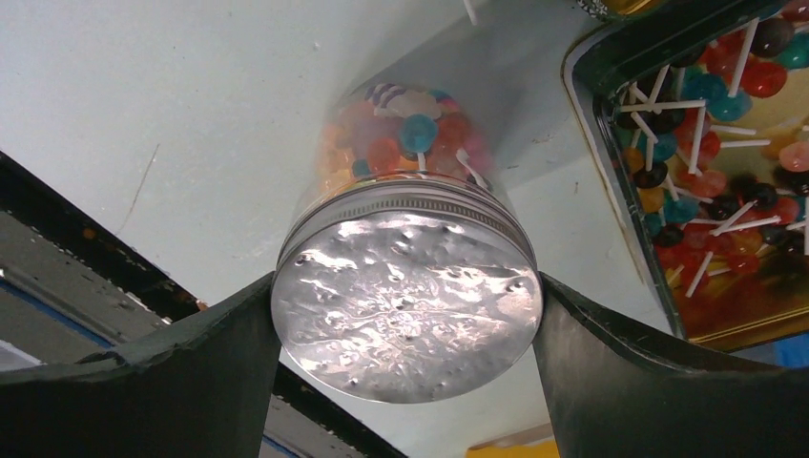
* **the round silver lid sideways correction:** Right by 0.1 centimeters.
